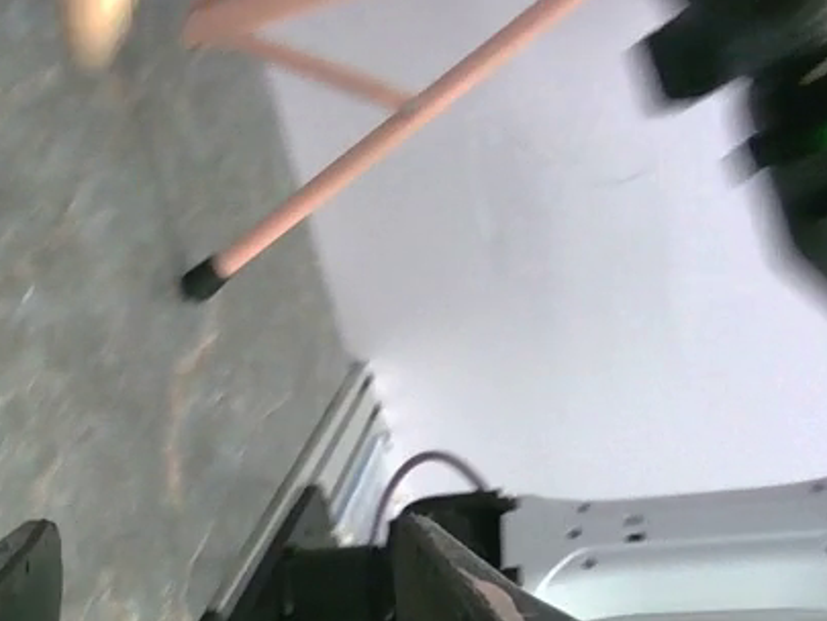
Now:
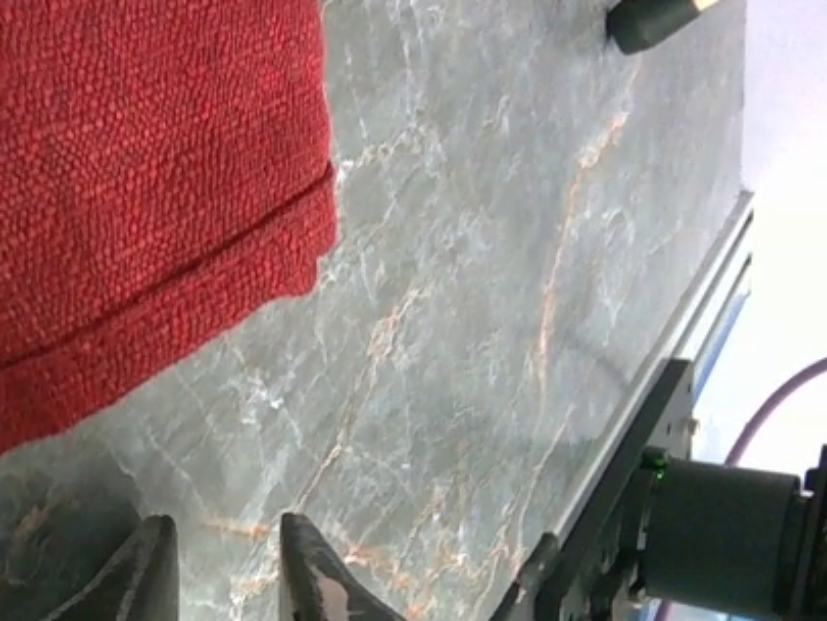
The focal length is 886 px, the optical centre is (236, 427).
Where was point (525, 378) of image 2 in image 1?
[162, 505]
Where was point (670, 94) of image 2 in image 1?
[254, 315]
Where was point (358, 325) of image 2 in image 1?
[23, 483]
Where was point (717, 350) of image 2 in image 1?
[358, 475]
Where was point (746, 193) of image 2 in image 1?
[358, 363]
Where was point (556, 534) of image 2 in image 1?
[220, 609]
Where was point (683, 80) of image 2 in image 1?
[264, 304]
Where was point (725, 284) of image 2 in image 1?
[355, 428]
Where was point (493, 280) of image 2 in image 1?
[121, 449]
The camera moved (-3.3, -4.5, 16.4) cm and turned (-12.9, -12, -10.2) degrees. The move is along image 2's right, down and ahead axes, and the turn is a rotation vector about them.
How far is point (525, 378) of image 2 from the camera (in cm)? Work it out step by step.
In image 1: (162, 505)
Lens distortion: small
Without the rotation = (162, 505) rotated by (12.9, 12, 10.2) degrees = (353, 307)
Shift in x = 353 − 525 = -172 px
Pixels from centre = 353 − 236 = 117 px
Depth = (focal length × move right − pixels from centre × move ahead) / shift = (886 × (-3.3) − 117 × 16.4) / (-172) = (-2923.8 − 1918.8) / (-172) = -4842.6 / (-172) = 28.2 cm
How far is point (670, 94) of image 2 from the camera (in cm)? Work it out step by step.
In image 1: (254, 315)
Lens distortion: small
Without the rotation = (254, 315) rotated by (12.9, 12, 10.2) degrees = (490, 119)
Shift in x = 490 − 670 = -180 px
Pixels from centre = 490 − 236 = 254 px
Depth = (focal length × move right − pixels from centre × move ahead) / shift = (886 × (-3.3) − 254 × 16.4) / (-180) = (-2923.8 − 4165.6) / (-180) = -7089.4 / (-180) = 39.4 cm
